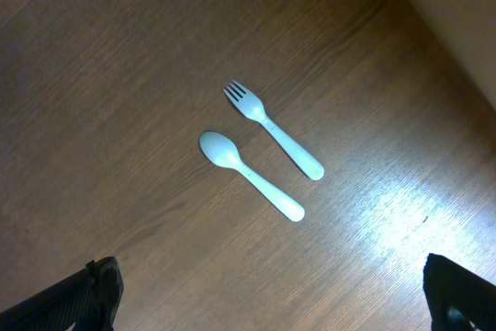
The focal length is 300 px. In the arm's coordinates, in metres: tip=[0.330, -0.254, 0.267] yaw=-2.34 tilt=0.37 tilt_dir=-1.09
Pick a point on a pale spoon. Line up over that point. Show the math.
Pale spoon: pixel (250, 175)
Going straight down, the gripper lands at: (238, 176)
Error right in the image ≈ 0.015 m
Error up in the image ≈ 0.002 m
Image right, in the arm's axes = (cos(yaw), sin(yaw)) = (cos(-2.34), sin(-2.34)) = (-0.696, -0.718)
Image up, in the arm's axes = (-sin(yaw), cos(yaw)) = (0.718, -0.696)
Move = error right · image right + error up · image up = 0.015 · (-0.696, -0.718) + 0.002 · (0.718, -0.696) = (-0.009, -0.012) m
New position = tip + move = (0.330, -0.254) + (-0.009, -0.012) = (0.321, -0.266) m
Distance to move = √((-0.009)² + (-0.012)²) = 0.015 m
Lined up already (within 0.02 m)? 0.015 < 0.02, so yes
